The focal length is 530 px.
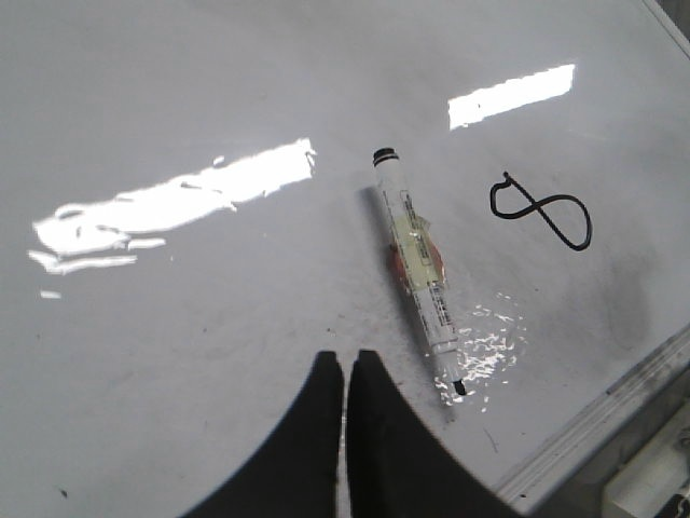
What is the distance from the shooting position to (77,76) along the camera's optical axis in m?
0.272

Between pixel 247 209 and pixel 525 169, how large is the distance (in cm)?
21.0

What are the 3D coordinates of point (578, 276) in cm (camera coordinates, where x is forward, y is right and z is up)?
(35.3, 15.3, -2.6)

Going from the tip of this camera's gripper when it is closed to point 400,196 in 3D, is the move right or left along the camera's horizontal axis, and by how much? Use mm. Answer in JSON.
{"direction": "right", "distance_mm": 30}

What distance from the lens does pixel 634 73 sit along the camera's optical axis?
503 mm

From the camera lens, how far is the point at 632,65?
50.8 centimetres

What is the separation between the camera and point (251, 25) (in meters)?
0.335

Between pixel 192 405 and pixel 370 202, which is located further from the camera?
pixel 370 202

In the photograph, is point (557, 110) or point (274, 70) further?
point (557, 110)

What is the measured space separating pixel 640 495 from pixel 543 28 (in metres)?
0.403

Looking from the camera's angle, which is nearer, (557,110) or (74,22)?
(74,22)

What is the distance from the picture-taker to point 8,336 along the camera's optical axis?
0.211 meters

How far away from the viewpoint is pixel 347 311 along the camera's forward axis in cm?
27.6

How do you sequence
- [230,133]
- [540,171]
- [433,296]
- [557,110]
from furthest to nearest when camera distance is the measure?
[557,110] > [540,171] > [230,133] > [433,296]

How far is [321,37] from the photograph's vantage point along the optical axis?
0.357 meters

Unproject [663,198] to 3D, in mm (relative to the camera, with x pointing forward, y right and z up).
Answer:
(432, 255, 32)

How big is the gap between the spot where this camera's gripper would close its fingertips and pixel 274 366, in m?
0.138

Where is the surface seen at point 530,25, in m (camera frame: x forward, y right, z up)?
(0.469, 0.162, 0.185)

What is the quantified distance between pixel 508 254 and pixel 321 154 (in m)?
0.134

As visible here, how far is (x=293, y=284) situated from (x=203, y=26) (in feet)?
0.549

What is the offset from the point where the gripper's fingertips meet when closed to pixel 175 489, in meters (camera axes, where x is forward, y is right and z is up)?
(0.094, -0.066, -0.066)

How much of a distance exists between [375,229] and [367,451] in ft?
0.760

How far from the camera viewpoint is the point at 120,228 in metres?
0.248

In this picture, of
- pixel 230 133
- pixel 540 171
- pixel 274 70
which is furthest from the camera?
pixel 540 171

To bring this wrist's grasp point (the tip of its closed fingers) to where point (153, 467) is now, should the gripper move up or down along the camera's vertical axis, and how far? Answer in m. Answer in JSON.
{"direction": "down", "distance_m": 0.057}

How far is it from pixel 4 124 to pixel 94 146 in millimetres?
38

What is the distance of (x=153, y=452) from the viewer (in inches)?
8.39
